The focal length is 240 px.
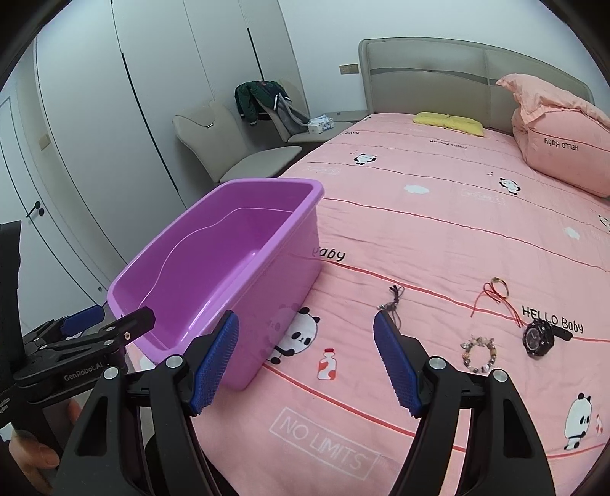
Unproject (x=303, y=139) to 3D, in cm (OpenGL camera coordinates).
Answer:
(-2.2, 77.9, -137.0)

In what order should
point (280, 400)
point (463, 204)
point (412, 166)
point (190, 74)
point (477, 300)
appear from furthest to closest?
point (190, 74), point (412, 166), point (463, 204), point (477, 300), point (280, 400)

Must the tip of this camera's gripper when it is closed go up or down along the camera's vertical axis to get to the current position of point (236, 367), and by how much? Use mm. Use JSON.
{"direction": "down", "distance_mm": 110}

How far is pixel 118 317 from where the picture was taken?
0.771 ft

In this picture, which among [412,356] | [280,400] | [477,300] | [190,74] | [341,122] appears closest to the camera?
[412,356]

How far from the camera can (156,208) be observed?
1.135 metres

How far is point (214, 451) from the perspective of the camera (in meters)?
0.249

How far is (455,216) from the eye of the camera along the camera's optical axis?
0.516 m

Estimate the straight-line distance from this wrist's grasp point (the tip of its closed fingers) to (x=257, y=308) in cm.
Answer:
17.6

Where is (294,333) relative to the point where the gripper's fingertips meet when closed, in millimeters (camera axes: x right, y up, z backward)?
(-22, -88, -255)

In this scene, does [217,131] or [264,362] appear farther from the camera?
[217,131]

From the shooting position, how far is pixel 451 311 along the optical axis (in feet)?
1.131

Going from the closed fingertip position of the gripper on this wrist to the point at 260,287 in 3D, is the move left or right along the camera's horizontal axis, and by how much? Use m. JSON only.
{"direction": "left", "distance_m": 0.058}

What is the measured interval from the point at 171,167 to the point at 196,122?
0.975 ft

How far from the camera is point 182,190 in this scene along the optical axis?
1242 mm

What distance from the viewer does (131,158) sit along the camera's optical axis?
35.86 inches

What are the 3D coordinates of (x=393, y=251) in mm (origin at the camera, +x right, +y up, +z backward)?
(186, 19, -476)

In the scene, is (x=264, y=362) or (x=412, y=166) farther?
(x=412, y=166)

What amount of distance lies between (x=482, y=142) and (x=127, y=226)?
6.569 ft

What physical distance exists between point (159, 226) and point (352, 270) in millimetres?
1229

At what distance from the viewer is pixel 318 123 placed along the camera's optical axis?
1.300 metres

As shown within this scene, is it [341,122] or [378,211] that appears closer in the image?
[378,211]

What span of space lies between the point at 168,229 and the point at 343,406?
1.365ft

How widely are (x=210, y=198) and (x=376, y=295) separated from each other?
37.9 centimetres

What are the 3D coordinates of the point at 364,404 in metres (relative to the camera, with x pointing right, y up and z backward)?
(0.081, -0.200, -0.274)

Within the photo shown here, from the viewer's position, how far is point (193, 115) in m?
1.034

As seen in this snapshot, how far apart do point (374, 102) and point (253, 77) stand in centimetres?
94.7
